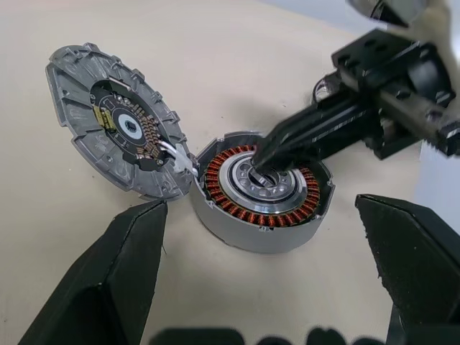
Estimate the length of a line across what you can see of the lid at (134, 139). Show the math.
Physical size ≈ 7.6 cm
Opposite edges: (55, 52), (184, 194)
Apparent size = √((184 − 55)² + (194 − 52)²) = 192 px
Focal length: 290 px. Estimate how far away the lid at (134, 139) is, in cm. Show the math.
Distance from the camera = focal length × physical size ÷ apparent size = 290 × 7.6 ÷ 192 = 11.5 cm
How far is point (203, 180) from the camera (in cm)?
16.3
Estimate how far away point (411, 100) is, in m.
0.118
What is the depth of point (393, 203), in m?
0.085
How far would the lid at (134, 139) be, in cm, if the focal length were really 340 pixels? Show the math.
Distance from the camera = focal length × physical size ÷ apparent size = 340 × 7.6 ÷ 192 = 13.5 cm
